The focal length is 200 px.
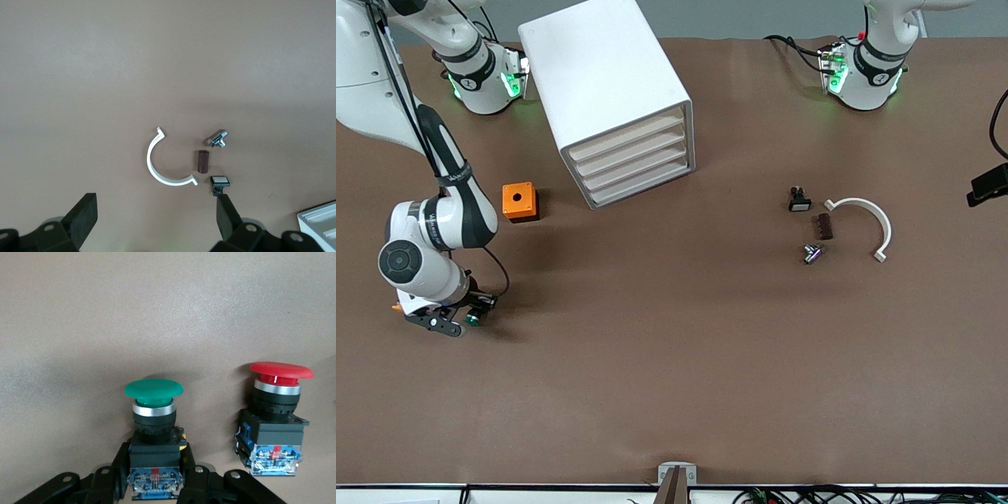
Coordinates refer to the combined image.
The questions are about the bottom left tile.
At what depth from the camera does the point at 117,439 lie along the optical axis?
15.4 cm

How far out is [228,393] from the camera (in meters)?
0.15

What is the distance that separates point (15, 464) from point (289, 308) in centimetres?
23.3

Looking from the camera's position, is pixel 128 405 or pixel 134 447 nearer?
pixel 134 447

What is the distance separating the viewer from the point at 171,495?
0.13 meters

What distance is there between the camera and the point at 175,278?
0.14m

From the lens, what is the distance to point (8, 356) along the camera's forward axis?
0.14 metres

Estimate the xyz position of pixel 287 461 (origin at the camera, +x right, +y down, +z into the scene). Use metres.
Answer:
(0.079, 0.055, 0.135)

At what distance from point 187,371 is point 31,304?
11.5cm

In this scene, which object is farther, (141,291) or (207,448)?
(207,448)

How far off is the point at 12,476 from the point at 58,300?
135 millimetres

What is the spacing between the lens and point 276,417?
0.431 feet

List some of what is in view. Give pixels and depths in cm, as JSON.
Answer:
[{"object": "green-capped button", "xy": [153, 410], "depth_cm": 12.4}, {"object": "red-capped button", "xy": [275, 414], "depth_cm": 13.1}]

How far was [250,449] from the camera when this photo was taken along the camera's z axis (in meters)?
0.14

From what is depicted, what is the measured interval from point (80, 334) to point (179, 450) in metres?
0.10

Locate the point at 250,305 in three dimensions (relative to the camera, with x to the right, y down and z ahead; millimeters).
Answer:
(58, -52, 144)

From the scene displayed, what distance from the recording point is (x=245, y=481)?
103 millimetres
